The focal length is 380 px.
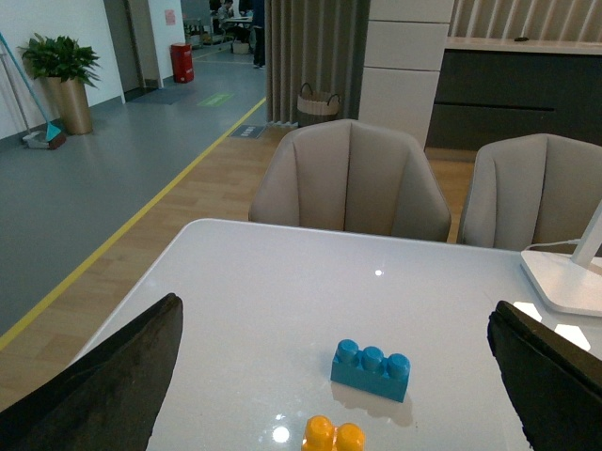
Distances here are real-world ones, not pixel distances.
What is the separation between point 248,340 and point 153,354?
48.5cm

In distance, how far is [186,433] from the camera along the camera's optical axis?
424 millimetres

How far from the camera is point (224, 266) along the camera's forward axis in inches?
27.95

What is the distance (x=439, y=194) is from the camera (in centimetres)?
82.7

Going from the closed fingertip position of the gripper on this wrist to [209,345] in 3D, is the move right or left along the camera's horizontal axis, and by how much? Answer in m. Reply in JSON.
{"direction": "left", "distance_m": 0.140}

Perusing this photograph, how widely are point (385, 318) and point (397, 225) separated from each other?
13.05 inches

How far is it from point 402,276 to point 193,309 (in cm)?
37.7

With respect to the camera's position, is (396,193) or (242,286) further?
(396,193)

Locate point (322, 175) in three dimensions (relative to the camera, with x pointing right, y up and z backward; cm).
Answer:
(5.1, 12.8, -86.7)

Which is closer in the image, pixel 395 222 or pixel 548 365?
pixel 548 365

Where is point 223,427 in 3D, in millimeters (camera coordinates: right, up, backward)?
(-89, -228, -433)

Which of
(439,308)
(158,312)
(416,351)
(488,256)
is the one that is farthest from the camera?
(488,256)

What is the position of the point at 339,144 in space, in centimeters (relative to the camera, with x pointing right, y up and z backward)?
(8.8, 19.7, -85.2)

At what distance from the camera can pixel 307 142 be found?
85.1 centimetres

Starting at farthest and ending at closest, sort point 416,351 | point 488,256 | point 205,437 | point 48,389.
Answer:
point 488,256
point 416,351
point 205,437
point 48,389

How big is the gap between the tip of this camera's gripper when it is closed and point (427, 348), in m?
0.494

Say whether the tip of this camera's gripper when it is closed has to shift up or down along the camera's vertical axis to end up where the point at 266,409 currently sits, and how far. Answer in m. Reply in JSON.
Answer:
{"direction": "down", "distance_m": 0.195}

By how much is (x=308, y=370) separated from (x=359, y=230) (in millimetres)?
488

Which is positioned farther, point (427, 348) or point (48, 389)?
point (427, 348)

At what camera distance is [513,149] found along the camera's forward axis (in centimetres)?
79.1

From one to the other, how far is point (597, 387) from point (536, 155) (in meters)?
0.873

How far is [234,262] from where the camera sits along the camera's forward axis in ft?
2.364

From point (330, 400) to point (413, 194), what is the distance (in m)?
0.518

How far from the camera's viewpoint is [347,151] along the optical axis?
0.857m

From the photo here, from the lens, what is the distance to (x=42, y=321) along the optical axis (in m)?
1.515

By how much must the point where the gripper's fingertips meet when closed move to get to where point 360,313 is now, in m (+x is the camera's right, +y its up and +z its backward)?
(0.088, -0.111, -0.501)

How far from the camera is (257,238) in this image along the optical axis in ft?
2.641
